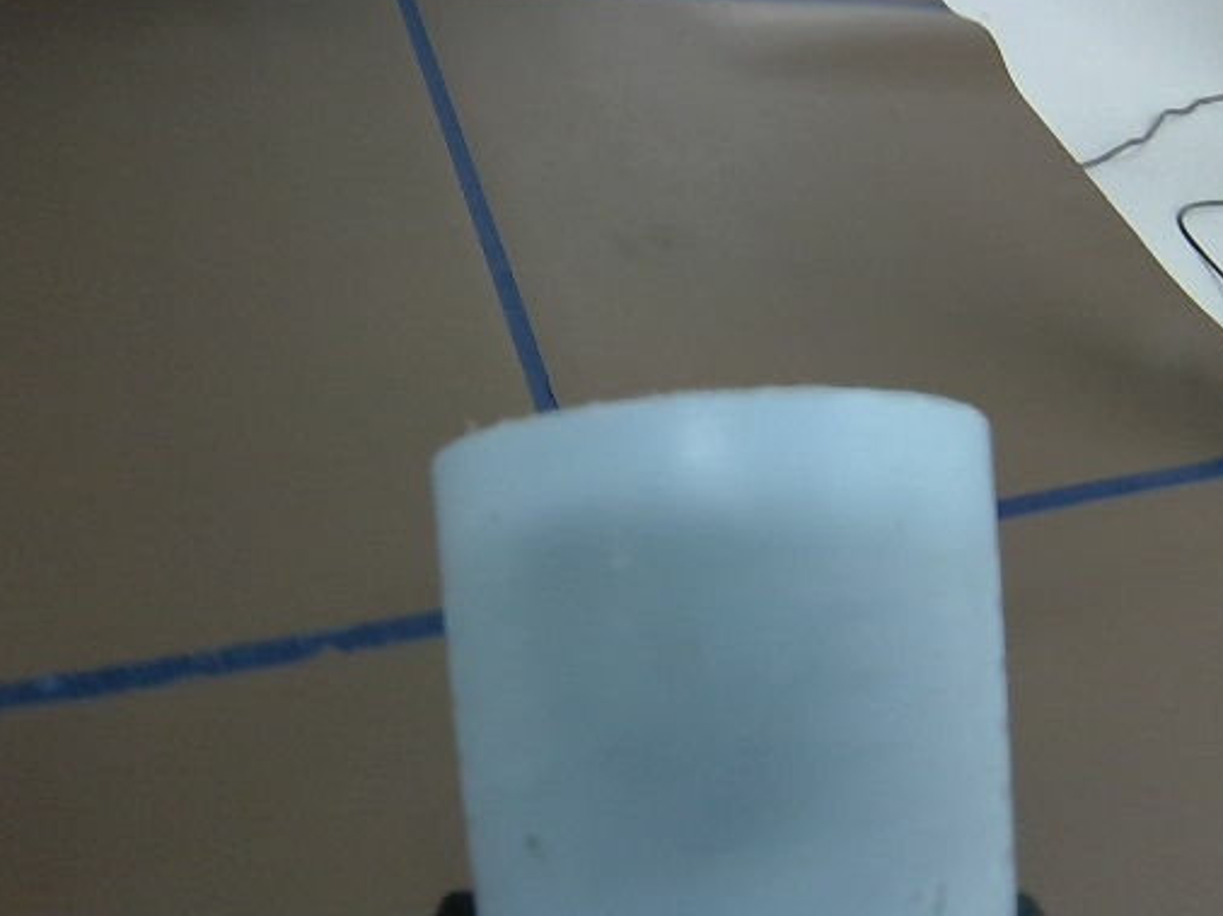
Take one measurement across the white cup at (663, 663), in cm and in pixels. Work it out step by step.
Physical span ≈ 5.6 cm
Endpoints: (452, 675), (1000, 646)
Apparent span = sqrt((1000 - 452)^2 + (675 - 646)^2) = 549 px
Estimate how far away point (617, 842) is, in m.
0.101
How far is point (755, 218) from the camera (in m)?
0.582
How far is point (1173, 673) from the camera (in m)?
0.461
